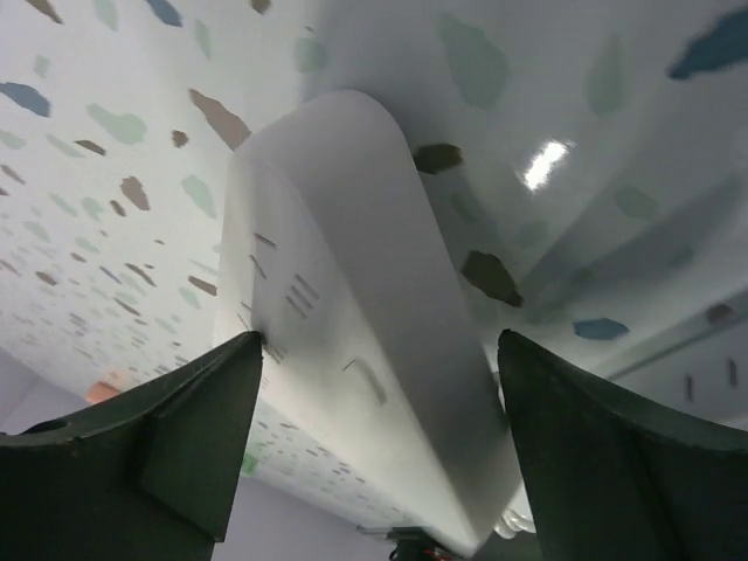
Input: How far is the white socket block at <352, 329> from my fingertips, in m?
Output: 0.044
